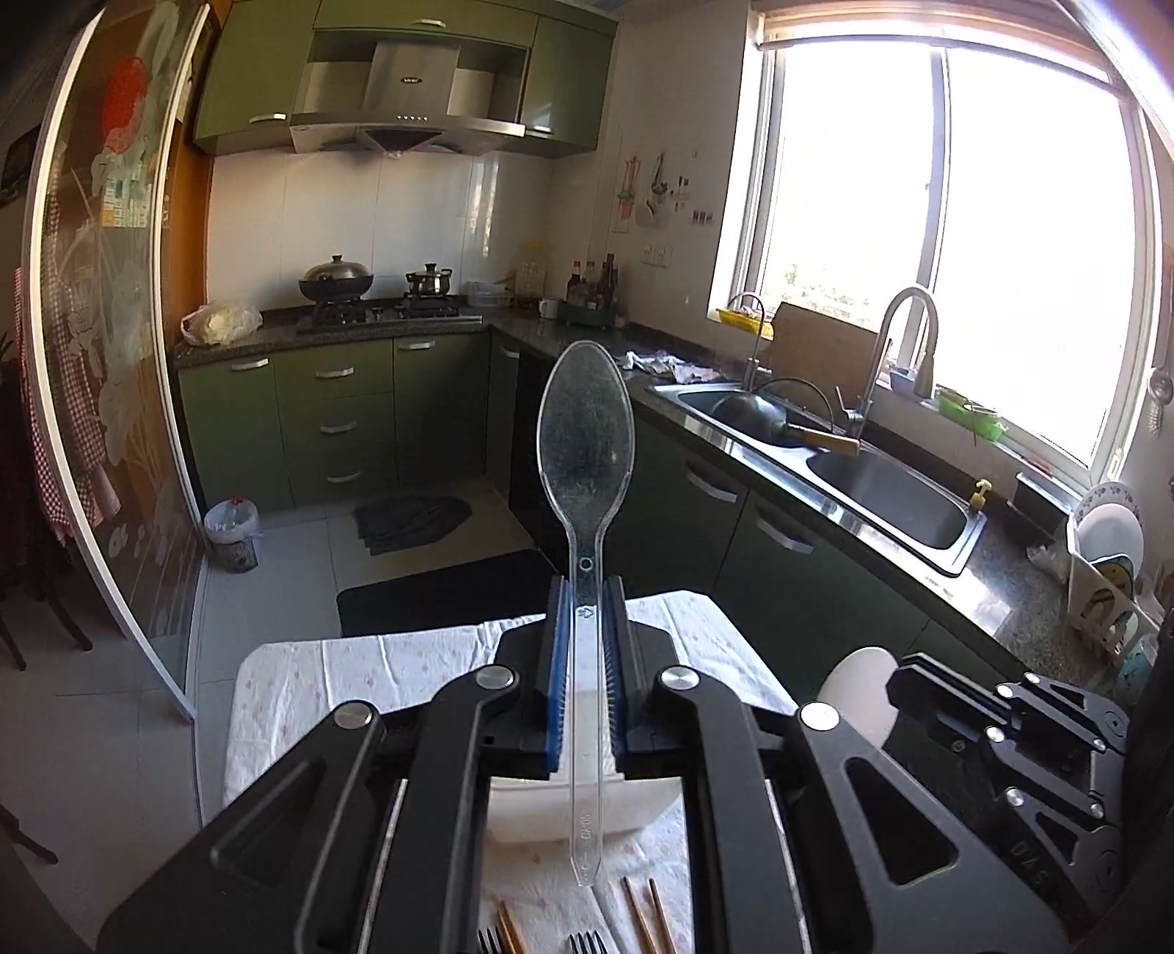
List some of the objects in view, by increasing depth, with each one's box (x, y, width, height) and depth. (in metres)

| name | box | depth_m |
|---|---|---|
| white plastic container | [486, 755, 195, 88] | 0.220 |
| stainless steel sink | [651, 384, 334, 192] | 0.782 |
| wooden cutting board | [762, 303, 114, 120] | 1.096 |
| small trash bin | [203, 498, 57, 74] | 1.293 |
| metal cooking pot | [299, 255, 74, 48] | 1.420 |
| black frying pan | [299, 275, 74, 28] | 1.428 |
| metal cooking pot | [405, 263, 48, 32] | 1.701 |
| white plastic container | [466, 282, 47, 26] | 2.037 |

